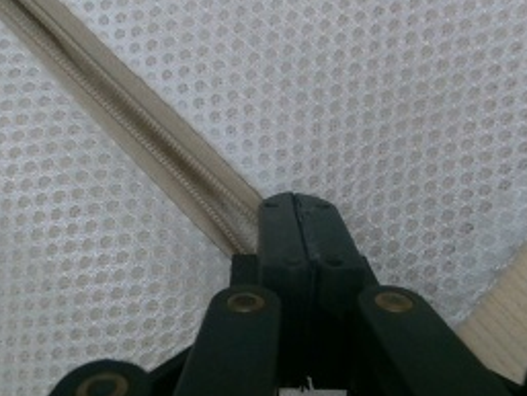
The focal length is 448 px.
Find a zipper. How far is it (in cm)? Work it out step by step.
Position in the image: (108, 101)
Edge pixels: (90, 113), (131, 72)
Size in the image = √((131 − 90)² + (113 − 72)²) = 58 px
True size ≈ 1.6 cm
Depth = focal length × true size / size in the image = 448 × 1.6 / 58 = 12.4 cm
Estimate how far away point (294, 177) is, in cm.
9.9
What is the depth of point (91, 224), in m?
0.12
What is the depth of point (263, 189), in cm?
9.9
